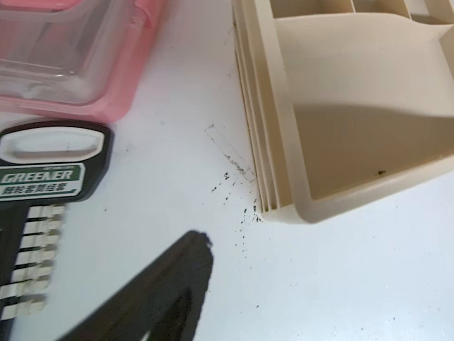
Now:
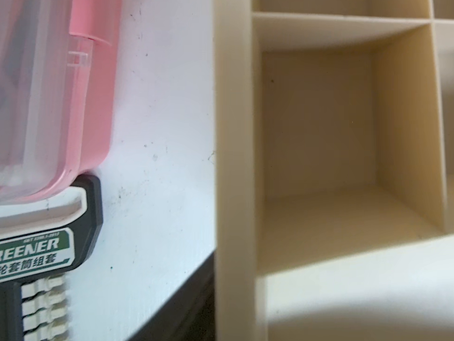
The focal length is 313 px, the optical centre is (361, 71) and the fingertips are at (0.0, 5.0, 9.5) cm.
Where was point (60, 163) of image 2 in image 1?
[103, 91]
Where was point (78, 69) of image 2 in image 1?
[133, 28]
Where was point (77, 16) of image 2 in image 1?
out of view
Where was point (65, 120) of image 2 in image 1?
[116, 60]
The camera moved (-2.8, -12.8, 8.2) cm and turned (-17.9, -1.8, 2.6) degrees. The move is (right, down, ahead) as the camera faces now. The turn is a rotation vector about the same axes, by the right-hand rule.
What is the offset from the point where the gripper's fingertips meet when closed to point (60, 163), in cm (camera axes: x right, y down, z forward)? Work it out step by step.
In image 1: (103, 91)
Lens distortion: small
Corrected for the turn = (103, 91) rotated by (17.9, 1.8, -2.6) degrees = (112, 4)
Disparity in y = 4 − 163 = -159 px
Pixels from centre = 4 − 71 = -67 px
Depth = (focal length × move down − pixels from centre × move ahead) / disparity = (313 × (-12.8) − (-67) × 8.2) / (-159) = (-4006.4 − (-549.4)) / (-159) = -3457 / (-159) = 21.7 cm
Right of the camera ≈ -21.0 cm
Down from the camera ≈ 6.1 cm
Offset = (right, down, depth) − fingertips = (-21.0, 6.1, 21.7) − (0.0, 5.0, 9.5) = (-21.0, 1.1, 12.2) cm
Between the fingers? no
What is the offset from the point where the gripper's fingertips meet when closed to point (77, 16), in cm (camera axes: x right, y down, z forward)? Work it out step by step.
In image 1: out of view, so can't triangulate
Depth by eye ≈ 22.4 cm
Right of the camera ≈ -20.5 cm
Down from the camera ≈ -3.7 cm
Offset = (right, down, depth) − fingertips = (-20.5, -3.7, 22.4) − (0.0, 5.0, 9.5) = (-20.5, -8.7, 12.9) cm
Between the fingers? no
